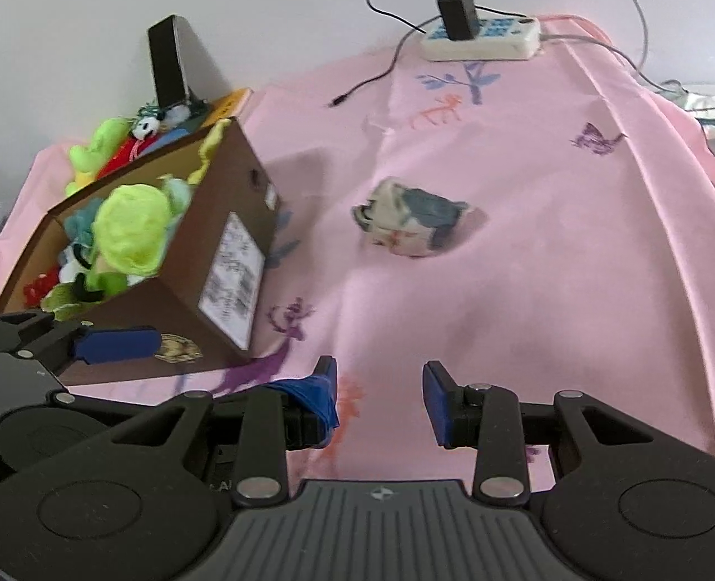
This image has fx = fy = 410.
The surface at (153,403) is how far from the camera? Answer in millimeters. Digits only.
332

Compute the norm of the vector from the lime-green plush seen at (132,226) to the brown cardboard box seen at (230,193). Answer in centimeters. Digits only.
8.9

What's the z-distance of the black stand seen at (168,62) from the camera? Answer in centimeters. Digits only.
59.5

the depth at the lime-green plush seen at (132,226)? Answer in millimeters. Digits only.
287

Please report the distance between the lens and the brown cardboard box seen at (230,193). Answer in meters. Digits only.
0.334

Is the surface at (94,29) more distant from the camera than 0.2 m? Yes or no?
yes

